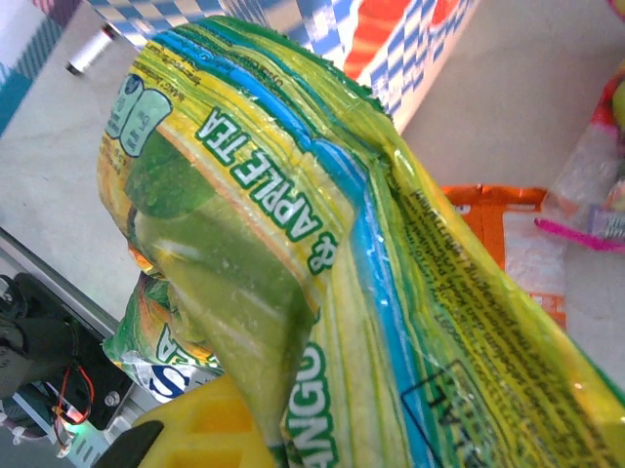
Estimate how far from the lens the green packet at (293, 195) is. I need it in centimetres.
6.8 cm

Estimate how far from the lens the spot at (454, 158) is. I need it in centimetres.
34.0 cm

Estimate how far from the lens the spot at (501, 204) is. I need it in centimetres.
29.7 cm

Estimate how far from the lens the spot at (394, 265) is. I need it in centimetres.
6.3 cm

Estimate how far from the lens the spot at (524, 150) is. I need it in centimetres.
32.6 cm

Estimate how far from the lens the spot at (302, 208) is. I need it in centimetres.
6.8 cm

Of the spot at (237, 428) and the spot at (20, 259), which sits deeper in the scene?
The spot at (20, 259)

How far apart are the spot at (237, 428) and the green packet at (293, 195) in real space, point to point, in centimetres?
4.1 cm

